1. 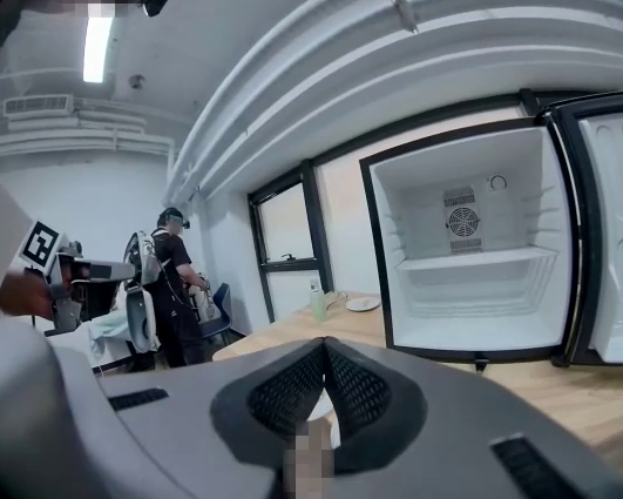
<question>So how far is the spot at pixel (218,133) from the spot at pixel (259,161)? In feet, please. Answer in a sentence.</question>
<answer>In the real scene, the spot at pixel (218,133) and the spot at pixel (259,161) are separated by 1.3 feet, point to point.</answer>
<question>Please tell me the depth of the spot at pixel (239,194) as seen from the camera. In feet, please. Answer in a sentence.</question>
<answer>From the lens, the spot at pixel (239,194) is about 6.4 feet away.</answer>
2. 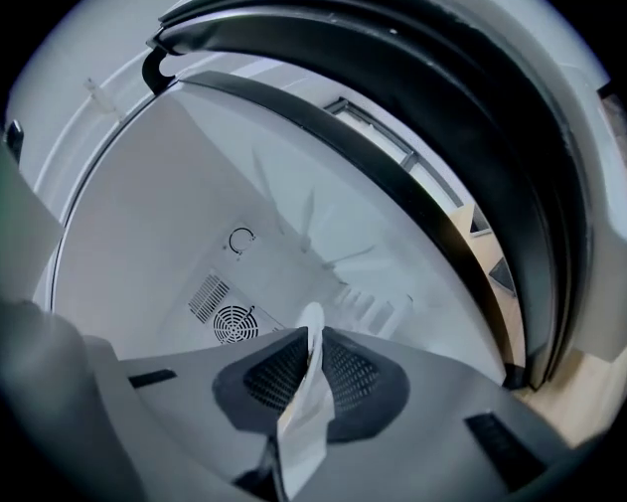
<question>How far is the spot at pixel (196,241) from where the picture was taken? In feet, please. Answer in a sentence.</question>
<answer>Seen from the camera, the spot at pixel (196,241) lies at a depth of 0.7 feet.</answer>
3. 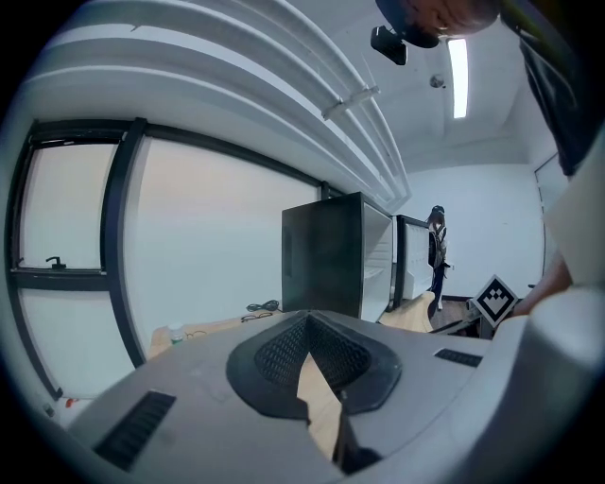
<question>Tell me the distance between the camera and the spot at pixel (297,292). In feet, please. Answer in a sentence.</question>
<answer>The distance from the camera to the spot at pixel (297,292) is 1.7 feet.</answer>
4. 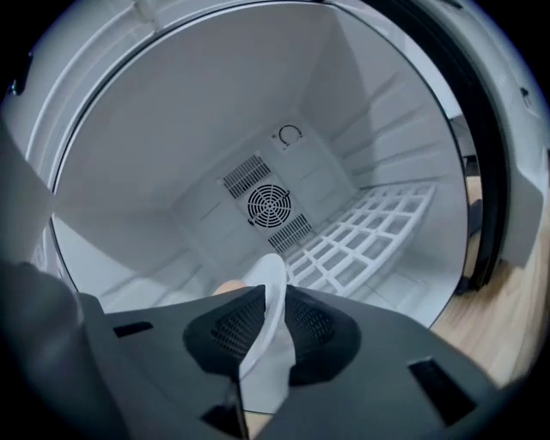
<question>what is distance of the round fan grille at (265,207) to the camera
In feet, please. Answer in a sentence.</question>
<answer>The round fan grille at (265,207) sits 0.8 feet from the camera.</answer>
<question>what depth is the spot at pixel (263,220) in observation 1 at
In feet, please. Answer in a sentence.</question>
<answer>In camera coordinates, the spot at pixel (263,220) in observation 1 has a depth of 6.5 feet.</answer>
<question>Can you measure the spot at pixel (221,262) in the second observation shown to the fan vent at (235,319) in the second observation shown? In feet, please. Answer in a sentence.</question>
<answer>The spot at pixel (221,262) in the second observation shown and the fan vent at (235,319) in the second observation shown sit about 0.3 feet from each other.</answer>
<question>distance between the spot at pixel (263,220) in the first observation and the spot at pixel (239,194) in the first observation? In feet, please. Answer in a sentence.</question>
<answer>Measured in 3D, the distance from the spot at pixel (263,220) in the first observation to the spot at pixel (239,194) in the first observation is 1.4 feet.</answer>
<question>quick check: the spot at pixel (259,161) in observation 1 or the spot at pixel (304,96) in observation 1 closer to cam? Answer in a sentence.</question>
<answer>Between the spot at pixel (259,161) in observation 1 and the spot at pixel (304,96) in observation 1, the one that comes first in depth is the spot at pixel (304,96) in observation 1.</answer>
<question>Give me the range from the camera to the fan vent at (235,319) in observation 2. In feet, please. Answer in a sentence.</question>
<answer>Along the camera's viewing axis, the fan vent at (235,319) in observation 2 is 0.7 feet out.</answer>
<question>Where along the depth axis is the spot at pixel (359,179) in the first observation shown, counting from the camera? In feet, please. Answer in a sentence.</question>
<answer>The spot at pixel (359,179) in the first observation shown lies at roughly 4.0 feet from the camera.</answer>
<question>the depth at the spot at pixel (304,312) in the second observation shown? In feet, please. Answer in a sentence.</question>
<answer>The spot at pixel (304,312) in the second observation shown is at a depth of 0.8 feet.</answer>
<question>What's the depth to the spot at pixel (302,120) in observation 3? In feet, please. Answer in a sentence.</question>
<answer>The spot at pixel (302,120) in observation 3 has a depth from the camera of 3.0 feet.</answer>
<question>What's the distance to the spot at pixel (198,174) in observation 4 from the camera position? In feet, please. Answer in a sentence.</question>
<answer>Along the camera's viewing axis, the spot at pixel (198,174) in observation 4 is 0.7 feet out.</answer>
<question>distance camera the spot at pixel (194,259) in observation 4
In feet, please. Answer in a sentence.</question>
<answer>Judging by eye, the spot at pixel (194,259) in observation 4 is 0.7 feet from the camera.</answer>
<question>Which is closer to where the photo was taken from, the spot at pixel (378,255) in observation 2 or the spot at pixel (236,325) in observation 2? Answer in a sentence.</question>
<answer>Of the spot at pixel (236,325) in observation 2 and the spot at pixel (378,255) in observation 2, the one nearer the lens is the spot at pixel (378,255) in observation 2.</answer>
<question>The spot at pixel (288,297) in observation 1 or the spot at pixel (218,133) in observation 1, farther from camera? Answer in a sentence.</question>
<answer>Ranking the spot at pixel (288,297) in observation 1 and the spot at pixel (218,133) in observation 1 by depth, the farther comes out as the spot at pixel (288,297) in observation 1.</answer>
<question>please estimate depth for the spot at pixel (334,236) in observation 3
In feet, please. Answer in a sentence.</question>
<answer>The z-distance from the camera to the spot at pixel (334,236) in observation 3 is 1.3 feet.</answer>
